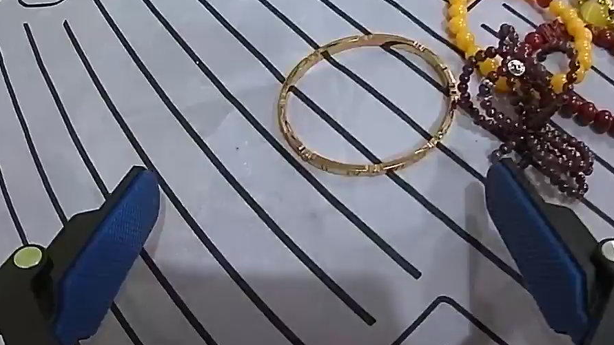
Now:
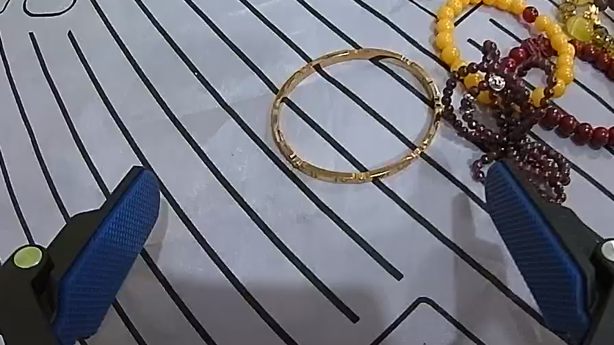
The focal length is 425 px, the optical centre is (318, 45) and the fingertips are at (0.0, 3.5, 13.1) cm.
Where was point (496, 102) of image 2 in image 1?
[514, 88]
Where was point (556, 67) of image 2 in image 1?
[575, 51]
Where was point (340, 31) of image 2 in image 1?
[349, 16]
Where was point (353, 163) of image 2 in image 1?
[365, 154]
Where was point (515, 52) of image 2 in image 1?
[530, 38]
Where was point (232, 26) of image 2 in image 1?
[236, 13]
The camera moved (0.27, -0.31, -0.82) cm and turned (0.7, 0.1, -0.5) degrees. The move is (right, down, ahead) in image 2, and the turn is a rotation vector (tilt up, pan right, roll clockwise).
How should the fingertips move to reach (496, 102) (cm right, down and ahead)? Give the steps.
Same point in image 1: (514, 88)
Lens distortion: too large to triangulate
Depth ~ 14.2 cm
Right of the camera ~ 6.4 cm
Down from the camera ~ 2.0 cm
Offset = (right, down, depth) - fingertips = (6.4, 2.0, 14.2) - (0.0, 3.5, 13.1) = (6.4, -1.5, 1.1) cm
Between the fingers? no
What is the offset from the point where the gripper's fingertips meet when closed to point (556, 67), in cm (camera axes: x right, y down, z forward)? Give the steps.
Same point in image 1: (575, 51)
Lens distortion: too large to triangulate
Depth ~ 15.4 cm
Right of the camera ~ 9.7 cm
Down from the camera ~ 0.9 cm
Offset = (right, down, depth) - fingertips = (9.7, 0.9, 15.4) - (0.0, 3.5, 13.1) = (9.7, -2.6, 2.3) cm
Between the fingers? no
